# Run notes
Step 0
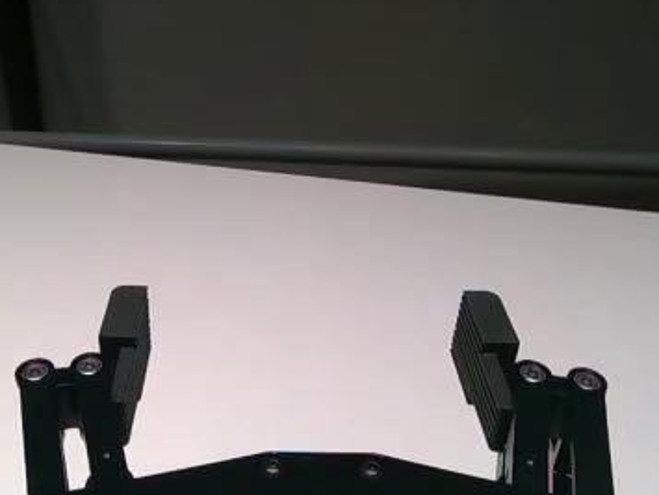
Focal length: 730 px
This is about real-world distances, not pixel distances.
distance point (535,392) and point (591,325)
0.224 metres
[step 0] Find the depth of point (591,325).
0.355 metres
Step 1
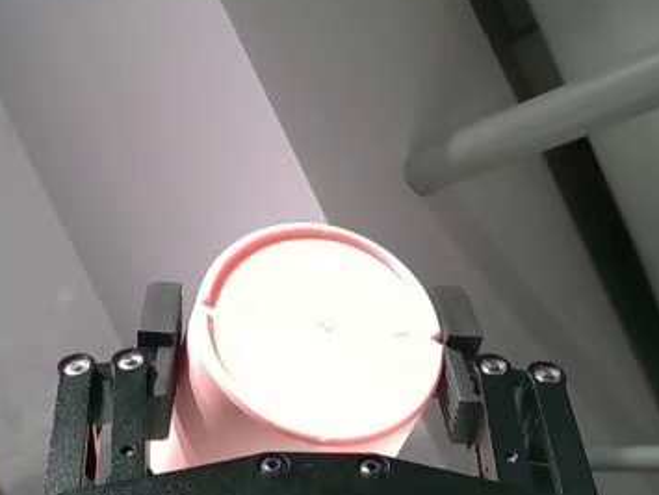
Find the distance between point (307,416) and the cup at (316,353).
0.014 metres
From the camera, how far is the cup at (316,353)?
0.151 metres
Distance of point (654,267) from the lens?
0.887 metres
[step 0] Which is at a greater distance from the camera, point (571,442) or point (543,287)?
Point (543,287)
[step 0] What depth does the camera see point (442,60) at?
0.902 metres
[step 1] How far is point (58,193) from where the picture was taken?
1.005 metres
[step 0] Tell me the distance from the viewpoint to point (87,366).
0.147 metres
